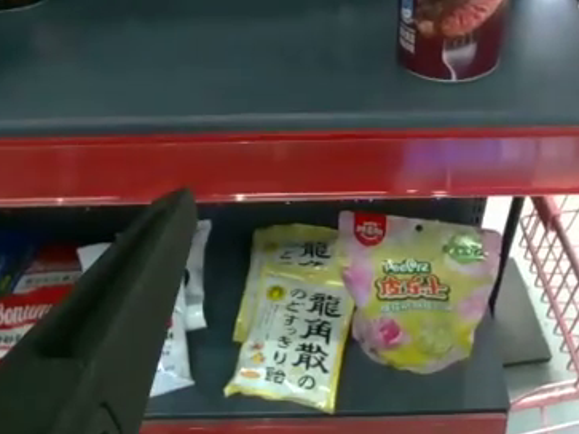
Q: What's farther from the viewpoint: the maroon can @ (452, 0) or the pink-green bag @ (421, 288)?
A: pink-green bag
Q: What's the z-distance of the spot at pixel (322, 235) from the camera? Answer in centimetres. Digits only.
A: 77.2
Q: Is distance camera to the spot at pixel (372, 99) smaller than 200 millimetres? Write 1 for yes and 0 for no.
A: 0
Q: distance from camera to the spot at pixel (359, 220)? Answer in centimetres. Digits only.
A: 55.9
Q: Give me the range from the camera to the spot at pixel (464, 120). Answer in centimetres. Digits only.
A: 28.6
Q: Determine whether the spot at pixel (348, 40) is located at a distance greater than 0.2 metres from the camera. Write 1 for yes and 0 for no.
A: 1
